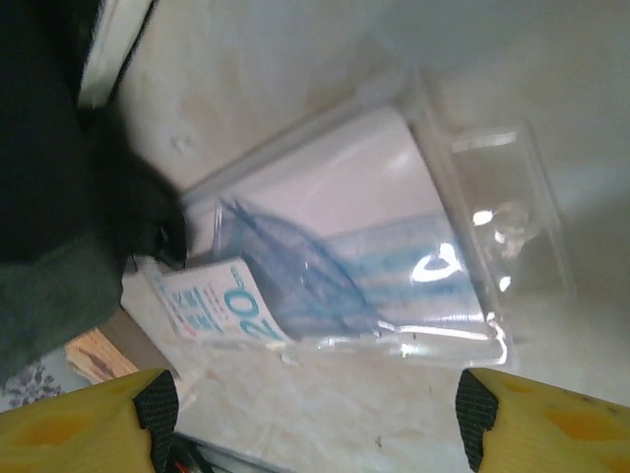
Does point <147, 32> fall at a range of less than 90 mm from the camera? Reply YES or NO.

NO.

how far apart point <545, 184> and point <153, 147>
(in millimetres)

About 160 mm, straight-line.

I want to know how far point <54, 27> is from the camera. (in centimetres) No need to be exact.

It's 14 cm away.

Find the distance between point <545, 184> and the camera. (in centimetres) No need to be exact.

The camera is 9 cm from point <545, 184>.

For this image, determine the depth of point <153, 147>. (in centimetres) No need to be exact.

Estimated at 18 cm.

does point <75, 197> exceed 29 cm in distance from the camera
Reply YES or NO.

NO.

